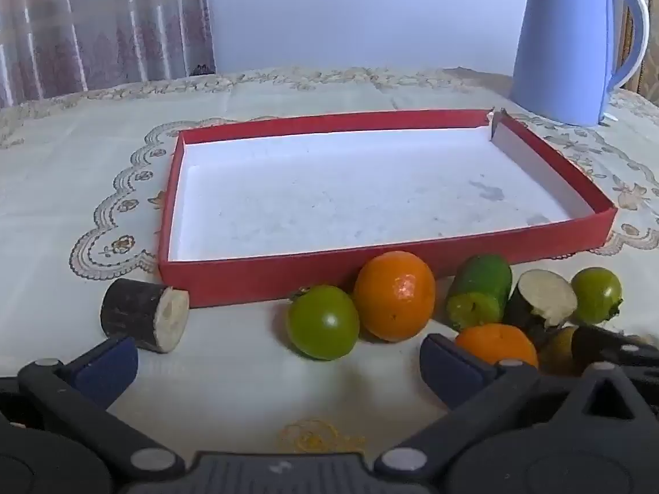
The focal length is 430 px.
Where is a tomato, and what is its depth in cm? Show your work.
Location: (321, 320)
Edges: (322, 285), (322, 359)
Size in pixels = 359 − 285 = 74 px
Physical size ≈ 3.5 cm
Distance = focal length × physical size / size in pixels = 430 × 3.5 / 74 = 20.3 cm
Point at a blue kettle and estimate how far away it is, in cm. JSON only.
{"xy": [564, 79], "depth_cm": 45.4}
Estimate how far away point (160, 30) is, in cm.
114.5
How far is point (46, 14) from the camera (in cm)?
79.4
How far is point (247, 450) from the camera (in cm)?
16.0
